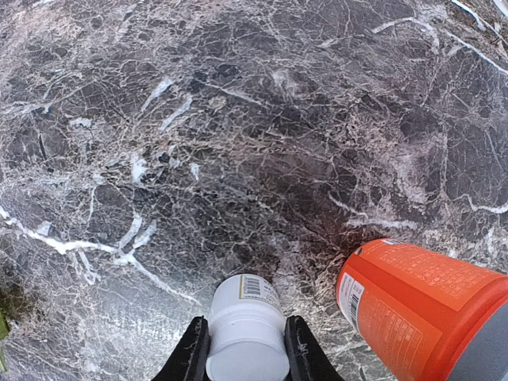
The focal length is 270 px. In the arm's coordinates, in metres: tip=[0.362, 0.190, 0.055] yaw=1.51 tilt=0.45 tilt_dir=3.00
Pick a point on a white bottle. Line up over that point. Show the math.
White bottle: pixel (248, 321)
Spot straight below the gripper: (247, 329)
Gap right in the image ≈ 0.001 m
Gap up in the image ≈ 0.007 m
Image right, in the arm's axes = (cos(yaw), sin(yaw)) = (cos(1.51), sin(1.51)) = (0.061, 0.998)
Image up, in the arm's axes = (-sin(yaw), cos(yaw)) = (-0.998, 0.061)
Move = gap right × image right + gap up × image up = 0.001 × (0.061, 0.998) + 0.007 × (-0.998, 0.061) = (-0.007, 0.001) m
New position = tip + move = (0.362, 0.190) + (-0.007, 0.001) = (0.355, 0.191) m
Distance to move = √((-0.007)² + 0.001²) = 0.007 m
Lined up to begin with (within 0.02 m)? 0.007 < 0.02, so yes
